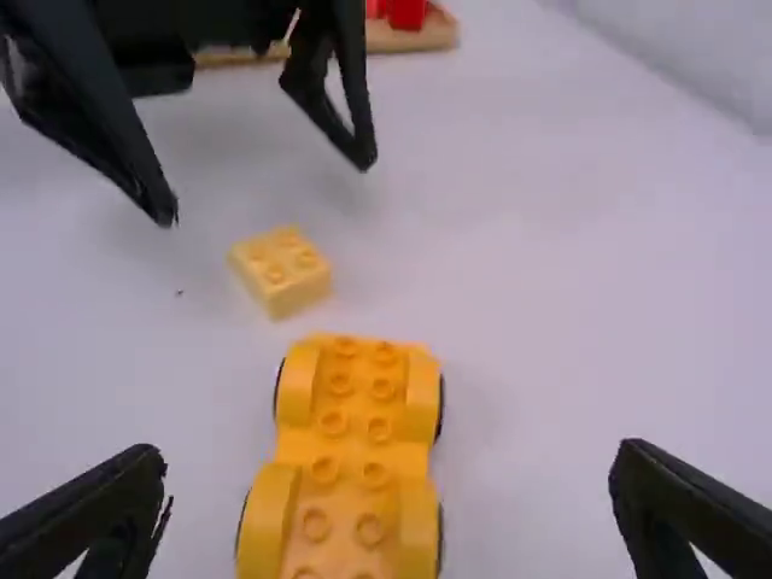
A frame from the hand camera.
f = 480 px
### What is the projected distance from the fingertips to the block at (280,265) along the approach direction? Give it in centimetres. Digits only.
12.2

### Should you shift left or right to be lined up with the block at (280,265)?
left

